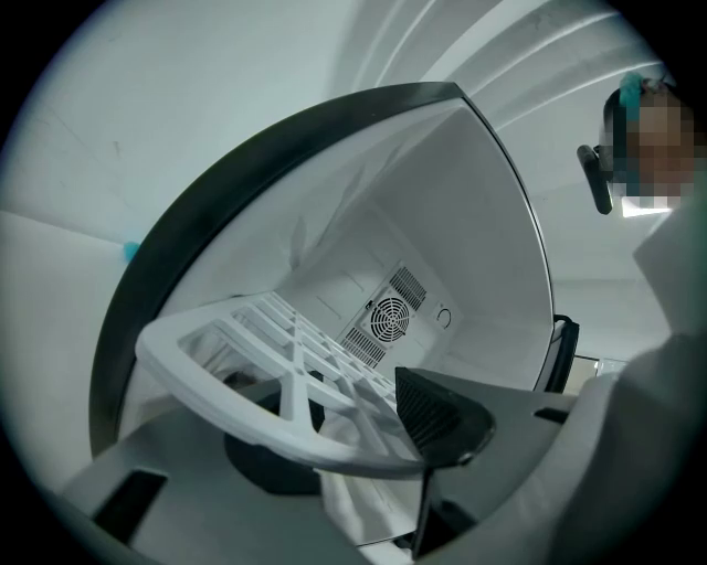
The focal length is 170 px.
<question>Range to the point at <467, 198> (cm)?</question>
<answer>Approximately 16.2 centimetres.</answer>
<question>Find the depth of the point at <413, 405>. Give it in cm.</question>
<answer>7.2 centimetres from the camera.</answer>
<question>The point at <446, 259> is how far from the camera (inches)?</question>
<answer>I'd say 10.7 inches.</answer>
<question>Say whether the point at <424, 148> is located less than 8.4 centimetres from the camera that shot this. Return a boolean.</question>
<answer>False</answer>
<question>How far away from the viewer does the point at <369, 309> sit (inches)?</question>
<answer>I'd say 11.0 inches.</answer>
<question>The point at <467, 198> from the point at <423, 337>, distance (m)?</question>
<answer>Just about 0.267 metres.</answer>
